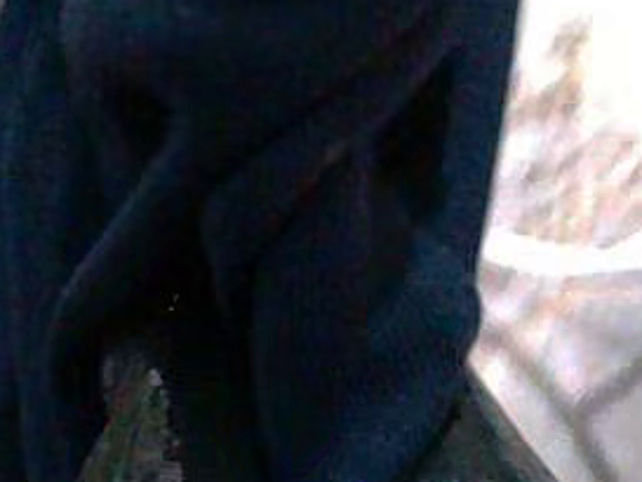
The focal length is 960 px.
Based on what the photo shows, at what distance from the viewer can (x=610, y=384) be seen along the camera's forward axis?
3.285 feet

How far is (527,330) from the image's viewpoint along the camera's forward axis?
1.01m

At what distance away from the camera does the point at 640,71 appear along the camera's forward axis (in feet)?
4.03

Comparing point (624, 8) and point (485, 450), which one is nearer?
point (485, 450)

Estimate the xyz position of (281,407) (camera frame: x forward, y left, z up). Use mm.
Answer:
(63, 3, -11)

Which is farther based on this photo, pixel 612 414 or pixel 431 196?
pixel 612 414

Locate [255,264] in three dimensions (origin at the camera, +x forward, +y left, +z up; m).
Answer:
(0.066, 0.005, -0.002)

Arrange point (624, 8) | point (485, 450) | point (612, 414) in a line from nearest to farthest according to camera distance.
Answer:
point (485, 450), point (612, 414), point (624, 8)

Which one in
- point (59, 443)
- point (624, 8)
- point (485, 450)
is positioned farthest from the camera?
point (624, 8)

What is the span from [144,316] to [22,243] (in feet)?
0.10

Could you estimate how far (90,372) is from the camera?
8.3 centimetres

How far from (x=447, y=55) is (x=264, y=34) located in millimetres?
14

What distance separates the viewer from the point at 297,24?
0.212ft

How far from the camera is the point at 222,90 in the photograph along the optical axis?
65mm

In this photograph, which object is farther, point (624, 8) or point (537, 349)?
point (624, 8)

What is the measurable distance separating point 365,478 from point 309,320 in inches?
0.43

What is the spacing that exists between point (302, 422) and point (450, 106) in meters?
0.03

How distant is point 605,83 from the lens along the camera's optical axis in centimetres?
120.4

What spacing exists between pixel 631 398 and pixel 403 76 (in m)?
1.00

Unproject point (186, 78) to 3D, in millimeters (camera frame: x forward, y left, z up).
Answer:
(66, 9, 11)

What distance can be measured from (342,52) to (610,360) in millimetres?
1004

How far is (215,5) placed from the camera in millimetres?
66

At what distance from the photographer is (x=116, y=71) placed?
0.228 ft
